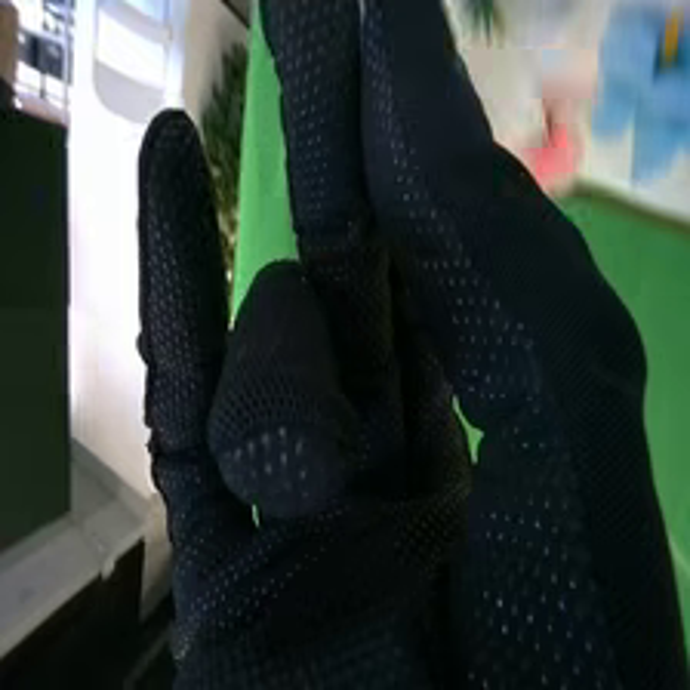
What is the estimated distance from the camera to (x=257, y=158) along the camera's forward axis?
83.3 centimetres

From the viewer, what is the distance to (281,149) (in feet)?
2.622

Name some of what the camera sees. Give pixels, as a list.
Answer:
- blue flower (639, 93)

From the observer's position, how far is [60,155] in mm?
503

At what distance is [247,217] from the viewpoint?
0.864 metres
